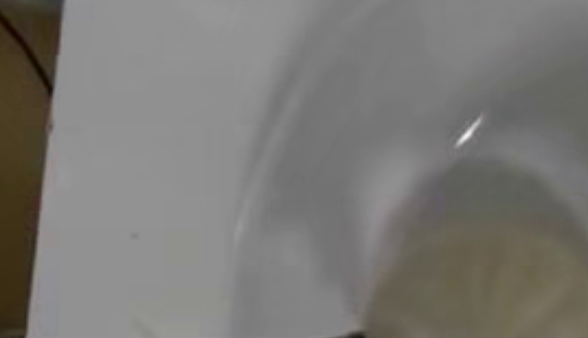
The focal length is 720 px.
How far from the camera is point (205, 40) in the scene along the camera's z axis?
0.26 metres

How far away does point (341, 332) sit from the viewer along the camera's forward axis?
0.802ft

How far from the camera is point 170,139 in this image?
262 millimetres

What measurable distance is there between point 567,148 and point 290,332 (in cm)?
10.9

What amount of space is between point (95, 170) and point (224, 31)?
0.219 ft

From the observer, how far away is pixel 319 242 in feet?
0.78

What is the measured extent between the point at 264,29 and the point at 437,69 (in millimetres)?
62

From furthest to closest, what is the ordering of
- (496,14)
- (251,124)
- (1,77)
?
(1,77) > (251,124) > (496,14)

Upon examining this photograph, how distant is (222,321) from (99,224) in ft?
0.18

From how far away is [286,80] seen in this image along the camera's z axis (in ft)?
0.82

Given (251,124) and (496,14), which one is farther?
(251,124)

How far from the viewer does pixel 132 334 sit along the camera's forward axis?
0.895ft

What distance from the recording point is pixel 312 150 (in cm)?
22.9

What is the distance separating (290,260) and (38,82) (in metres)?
0.88

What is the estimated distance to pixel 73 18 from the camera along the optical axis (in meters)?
0.27

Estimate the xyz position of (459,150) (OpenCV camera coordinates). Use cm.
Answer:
(5.4, -0.6, 23.0)

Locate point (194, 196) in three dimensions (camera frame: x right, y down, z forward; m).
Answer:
(-0.033, 0.010, 0.262)

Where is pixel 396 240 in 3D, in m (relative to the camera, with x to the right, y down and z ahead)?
(0.034, 0.024, 0.239)

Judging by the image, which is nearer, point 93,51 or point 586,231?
point 586,231

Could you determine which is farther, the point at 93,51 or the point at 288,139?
the point at 93,51

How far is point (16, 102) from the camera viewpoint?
41.49 inches

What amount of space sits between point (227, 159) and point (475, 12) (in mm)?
99

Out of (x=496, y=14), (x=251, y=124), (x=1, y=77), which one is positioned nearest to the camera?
(x=496, y=14)
